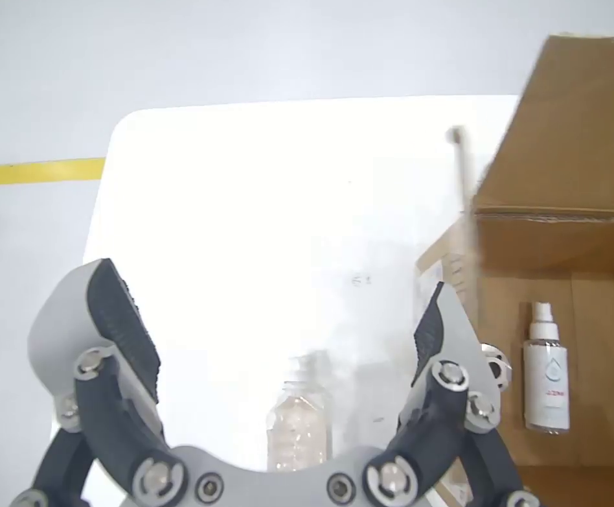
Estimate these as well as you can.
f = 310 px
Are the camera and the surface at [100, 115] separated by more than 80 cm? yes
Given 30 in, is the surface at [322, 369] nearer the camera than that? yes
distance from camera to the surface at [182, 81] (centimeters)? 133.6 cm
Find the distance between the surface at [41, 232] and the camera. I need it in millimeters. 1141 mm
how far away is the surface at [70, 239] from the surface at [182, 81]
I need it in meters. 0.823 m
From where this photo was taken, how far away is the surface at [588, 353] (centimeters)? 36.8 cm
